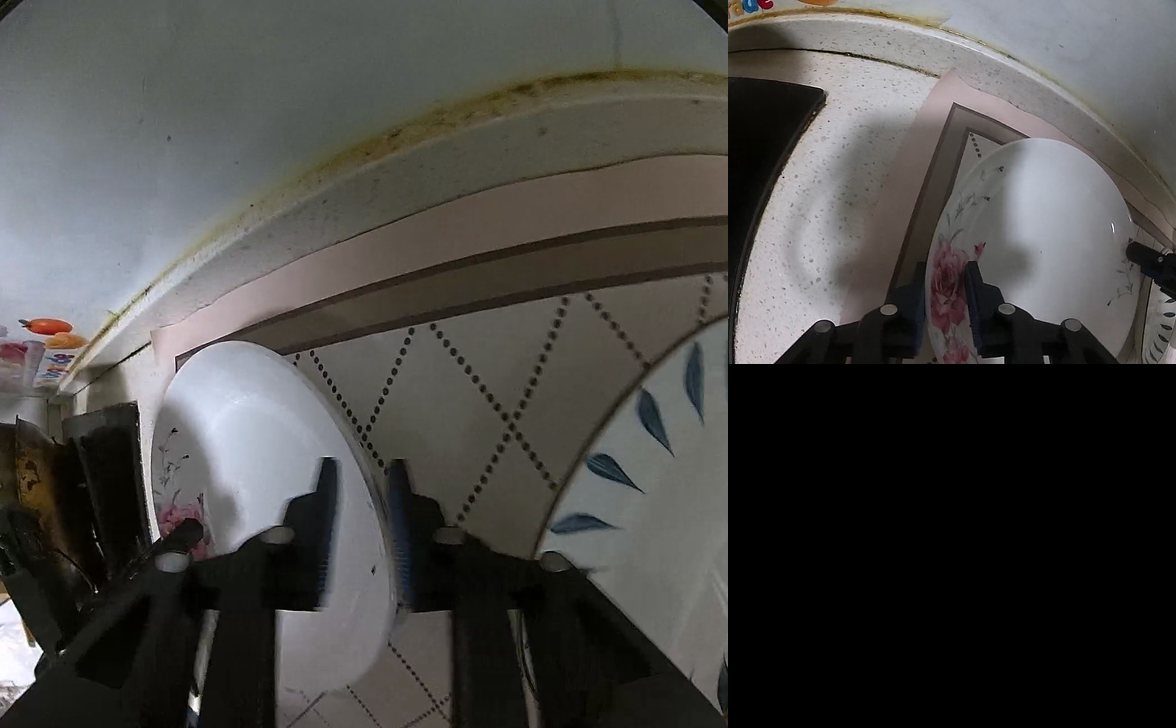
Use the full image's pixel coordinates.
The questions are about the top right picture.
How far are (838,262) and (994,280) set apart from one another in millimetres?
109

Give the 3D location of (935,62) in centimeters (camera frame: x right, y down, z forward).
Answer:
(-1.6, -12.7, 20.7)

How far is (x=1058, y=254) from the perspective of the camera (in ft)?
0.52

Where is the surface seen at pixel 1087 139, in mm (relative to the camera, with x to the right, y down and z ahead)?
(171, -59, 237)

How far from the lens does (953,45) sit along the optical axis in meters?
0.19

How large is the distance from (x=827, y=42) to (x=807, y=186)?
0.18 metres

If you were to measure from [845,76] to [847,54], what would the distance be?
43mm

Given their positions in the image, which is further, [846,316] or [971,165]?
[971,165]

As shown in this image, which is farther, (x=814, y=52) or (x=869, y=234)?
(x=814, y=52)

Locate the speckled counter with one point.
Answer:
(837, 183)

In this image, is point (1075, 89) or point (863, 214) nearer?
point (863, 214)

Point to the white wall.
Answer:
(1050,22)

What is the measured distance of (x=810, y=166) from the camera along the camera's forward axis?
146 mm

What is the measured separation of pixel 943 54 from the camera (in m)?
0.20

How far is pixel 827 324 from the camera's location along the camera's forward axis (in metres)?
0.06

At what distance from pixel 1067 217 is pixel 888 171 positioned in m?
0.15

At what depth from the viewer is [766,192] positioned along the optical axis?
12.6cm

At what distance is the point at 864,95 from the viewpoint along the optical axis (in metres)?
0.18

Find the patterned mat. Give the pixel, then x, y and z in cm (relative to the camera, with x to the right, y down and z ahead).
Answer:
(944, 154), at (-0.6, -2.3, 17.9)

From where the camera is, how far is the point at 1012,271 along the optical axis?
5.68 inches
